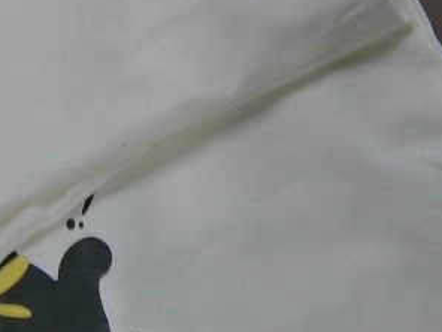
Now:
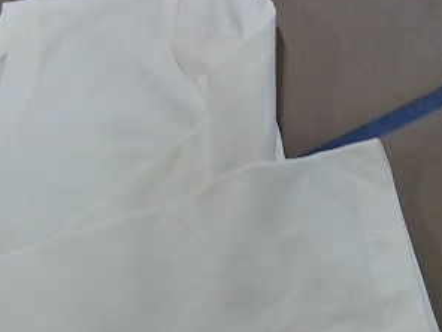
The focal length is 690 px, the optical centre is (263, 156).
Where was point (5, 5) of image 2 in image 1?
out of view
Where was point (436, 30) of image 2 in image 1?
out of view
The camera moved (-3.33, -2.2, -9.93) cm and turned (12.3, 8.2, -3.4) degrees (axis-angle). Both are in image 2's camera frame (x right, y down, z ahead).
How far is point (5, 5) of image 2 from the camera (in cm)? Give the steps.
Same point in image 1: out of view, so can't triangulate
Depth by eye ≈ 46.3 cm
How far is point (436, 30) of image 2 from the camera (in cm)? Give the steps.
Same point in image 1: out of view, so can't triangulate
Depth by eye ≈ 35.9 cm
